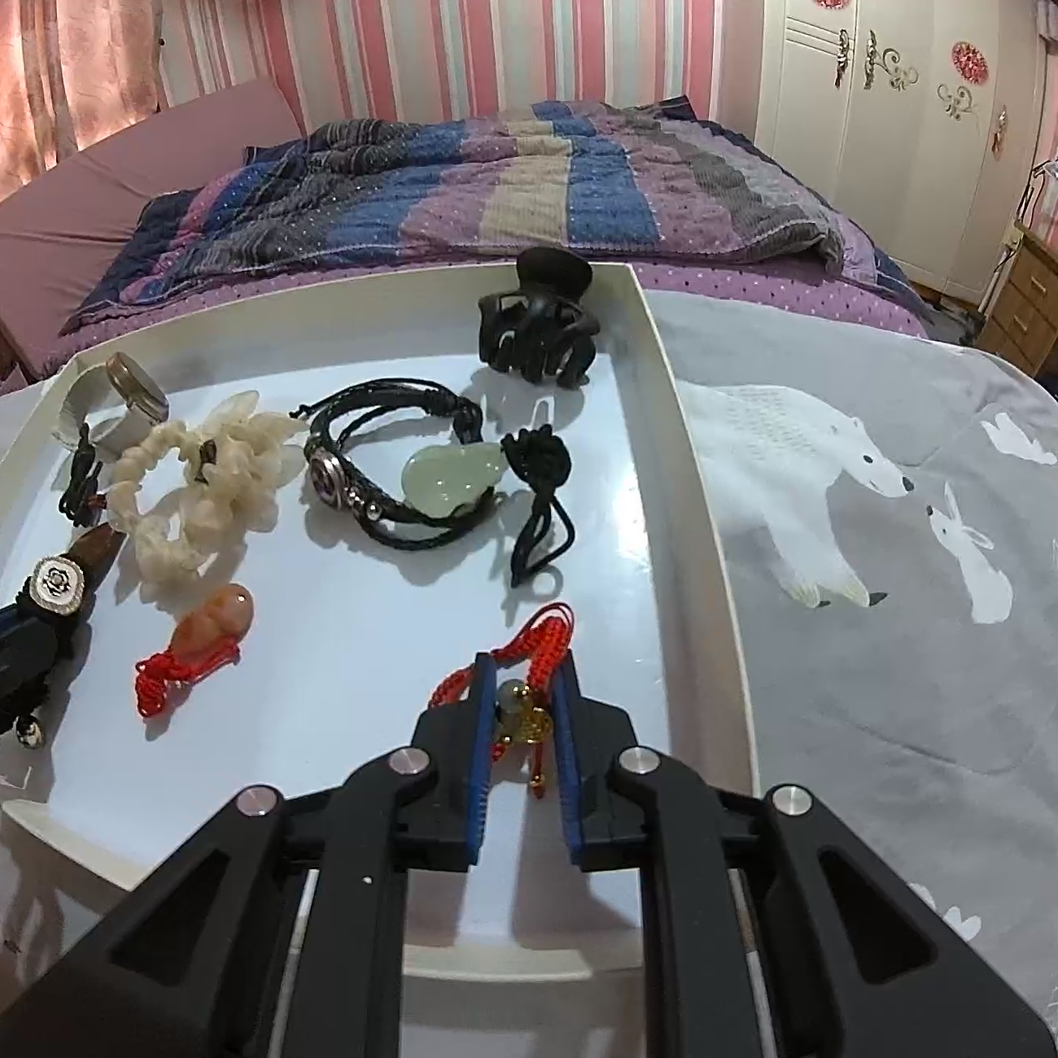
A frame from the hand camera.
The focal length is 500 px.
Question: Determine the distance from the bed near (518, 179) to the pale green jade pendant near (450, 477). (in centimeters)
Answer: 113.3 cm.

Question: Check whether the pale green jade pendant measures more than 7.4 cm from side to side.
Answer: Nope.

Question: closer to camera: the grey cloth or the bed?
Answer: The grey cloth.

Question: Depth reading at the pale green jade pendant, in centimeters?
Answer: 15.1 cm.

